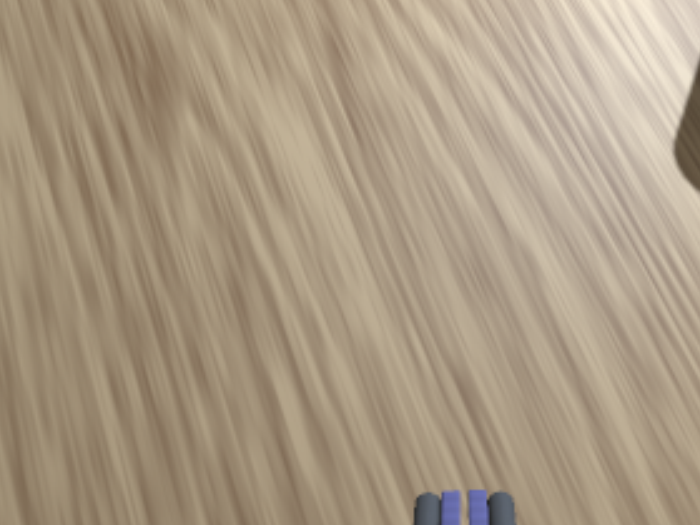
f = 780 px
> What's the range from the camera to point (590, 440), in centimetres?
Roughly 22.4 cm
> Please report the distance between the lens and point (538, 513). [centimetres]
Roughly 21.4 cm
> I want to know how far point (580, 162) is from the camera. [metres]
Roughly 0.269 m
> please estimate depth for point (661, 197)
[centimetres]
Roughly 26.3 cm
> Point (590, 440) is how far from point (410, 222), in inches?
Roughly 3.5 in
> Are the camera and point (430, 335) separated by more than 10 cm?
Yes
